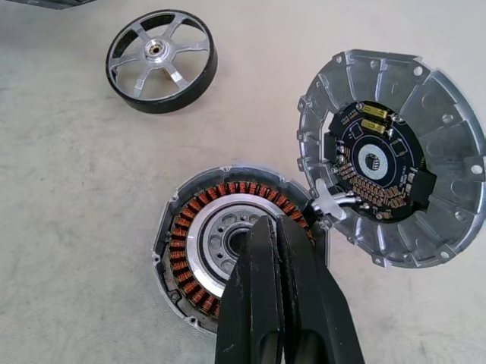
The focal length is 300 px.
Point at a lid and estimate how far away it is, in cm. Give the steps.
Position in the image: (390, 136)
Edge pixels: (391, 54), (391, 265)
Span in the image = 265 - 54 = 211 px
Physical span ~ 7.3 cm
Depth = focal length * physical span / span in the image = 300 * 7.3 / 211 = 10.4 cm
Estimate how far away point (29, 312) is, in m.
0.137
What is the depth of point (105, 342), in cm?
13.5
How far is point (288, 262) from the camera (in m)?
0.073
